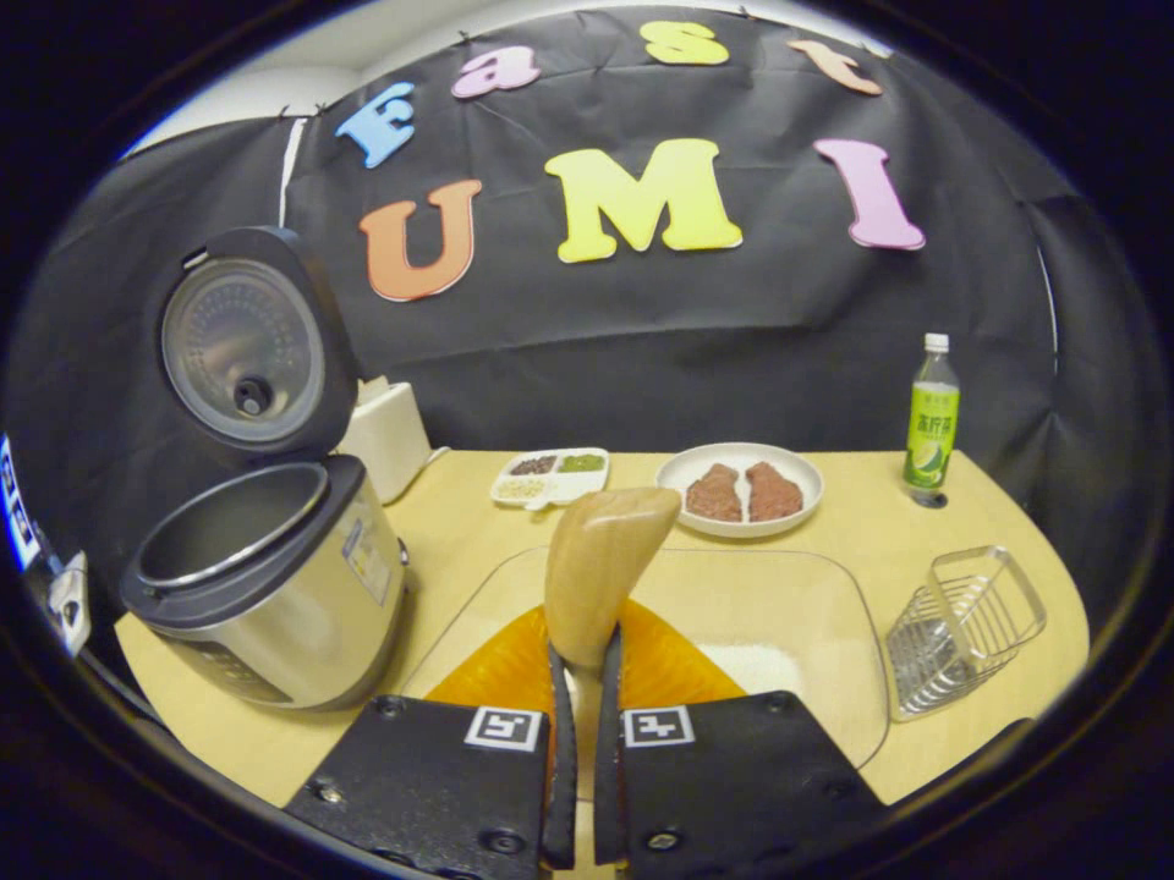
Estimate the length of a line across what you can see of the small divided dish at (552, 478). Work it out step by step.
Real span ≈ 17.1 cm
Edge pixels: (492, 486), (609, 473)
Span in the image = √((609 − 492)² + (486 − 473)²) = 118 px
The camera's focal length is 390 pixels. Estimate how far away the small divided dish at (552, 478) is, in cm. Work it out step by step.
Depth = focal length × real span ÷ span in the image = 390 × 17.1 ÷ 118 = 56.5 cm
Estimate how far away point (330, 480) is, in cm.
25.5
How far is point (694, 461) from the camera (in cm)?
51.9
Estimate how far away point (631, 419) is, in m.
0.77
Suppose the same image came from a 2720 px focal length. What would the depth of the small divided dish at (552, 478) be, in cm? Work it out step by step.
Depth = focal length × real span ÷ span in the image = 2720 × 17.1 ÷ 118 = 394.2 cm
